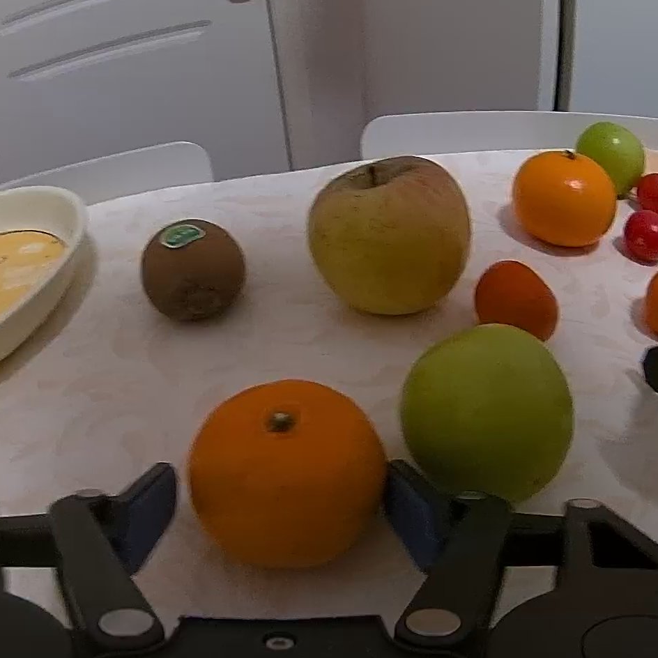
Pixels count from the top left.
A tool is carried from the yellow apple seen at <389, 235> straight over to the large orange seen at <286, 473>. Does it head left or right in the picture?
Left.
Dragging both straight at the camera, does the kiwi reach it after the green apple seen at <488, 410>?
Yes.
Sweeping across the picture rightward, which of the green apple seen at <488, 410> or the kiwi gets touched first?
The kiwi.
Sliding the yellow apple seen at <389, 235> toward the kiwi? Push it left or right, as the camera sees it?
Left.
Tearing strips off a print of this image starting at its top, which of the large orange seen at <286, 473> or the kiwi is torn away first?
The kiwi.
